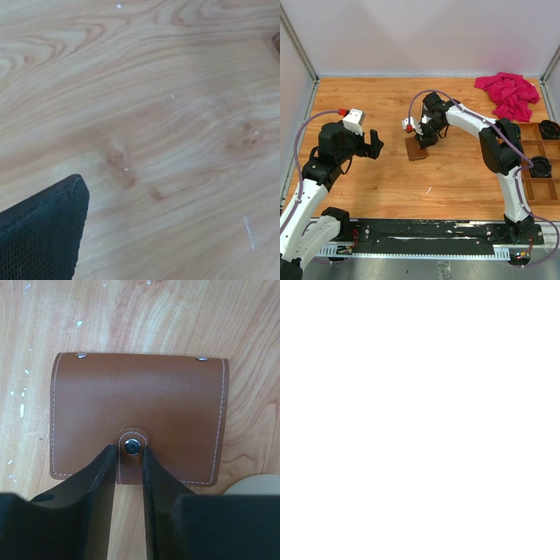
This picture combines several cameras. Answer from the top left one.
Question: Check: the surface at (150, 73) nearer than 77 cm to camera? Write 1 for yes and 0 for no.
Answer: 1

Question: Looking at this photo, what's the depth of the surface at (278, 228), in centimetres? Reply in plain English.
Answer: Approximately 32.2 cm.

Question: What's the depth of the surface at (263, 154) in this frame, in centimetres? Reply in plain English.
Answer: 33.4 cm.

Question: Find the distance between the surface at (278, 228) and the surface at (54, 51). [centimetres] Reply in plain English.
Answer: About 19.7 cm, straight-line.

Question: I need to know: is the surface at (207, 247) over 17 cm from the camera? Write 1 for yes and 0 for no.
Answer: 1

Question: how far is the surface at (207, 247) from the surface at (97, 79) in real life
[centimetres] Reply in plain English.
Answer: Looks like 13.7 cm.

